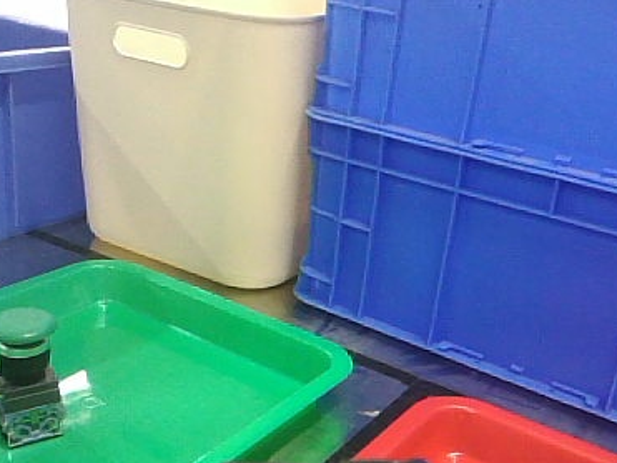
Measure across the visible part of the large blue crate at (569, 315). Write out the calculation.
True size: about 15.5 cm
Opposite edges: (549, 395), (603, 187)
Apparent size = sqrt((603 - 549)^2 + (395 - 187)^2) = 215 px
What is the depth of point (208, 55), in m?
0.62
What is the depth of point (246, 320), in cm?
60.4
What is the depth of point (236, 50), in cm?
61.3
